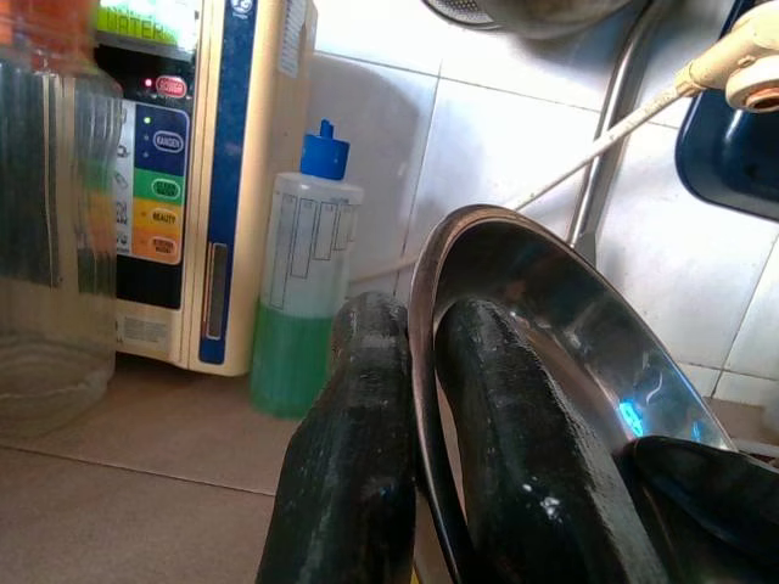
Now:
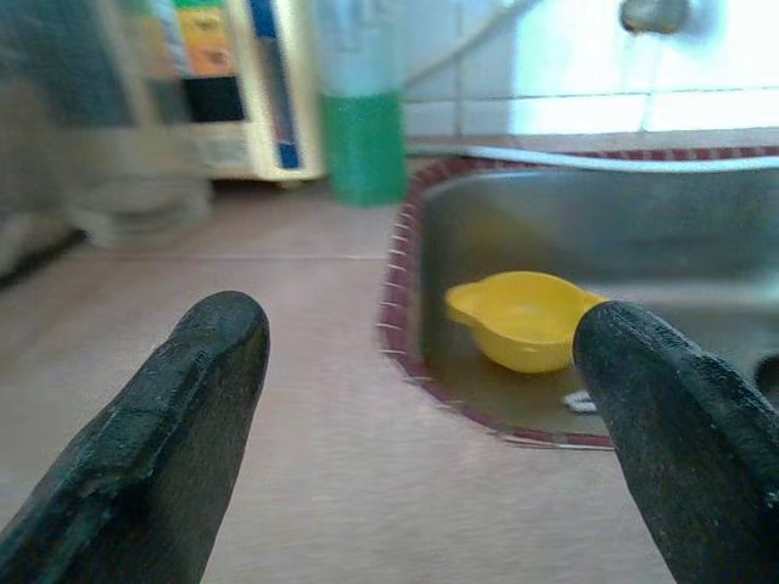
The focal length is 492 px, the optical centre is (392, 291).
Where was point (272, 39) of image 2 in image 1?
[223, 245]
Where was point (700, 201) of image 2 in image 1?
hidden
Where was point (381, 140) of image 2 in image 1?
[309, 357]
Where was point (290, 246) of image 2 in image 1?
[185, 458]
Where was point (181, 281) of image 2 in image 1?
[40, 492]
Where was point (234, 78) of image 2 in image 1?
[173, 267]
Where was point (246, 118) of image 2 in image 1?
[176, 306]
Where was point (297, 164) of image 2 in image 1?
[217, 360]
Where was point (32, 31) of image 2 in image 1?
out of view
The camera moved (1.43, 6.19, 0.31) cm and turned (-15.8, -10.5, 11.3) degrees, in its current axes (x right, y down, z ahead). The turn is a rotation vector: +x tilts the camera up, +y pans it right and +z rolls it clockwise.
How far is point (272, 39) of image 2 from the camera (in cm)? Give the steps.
In image 1: (223, 245)
Lens distortion: small
Without the rotation = (223, 245) rotated by (15.8, 10.5, -11.3) degrees = (293, 134)
Shift in y = 134 - 39 = 95 px
Pixels from centre = 134 - 291 = -157 px
Depth = (focal length · move down - pixels from centre · move ahead) / shift = (492 · 6.19 - (-157) · 0.31) / 95 = (3045.48 - (-48.67)) / 95 = 3094.15 / 95 = 32.6 cm
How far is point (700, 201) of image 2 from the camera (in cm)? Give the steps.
In image 1: hidden, so can't triangulate
Estimated depth ≈ 44.6 cm
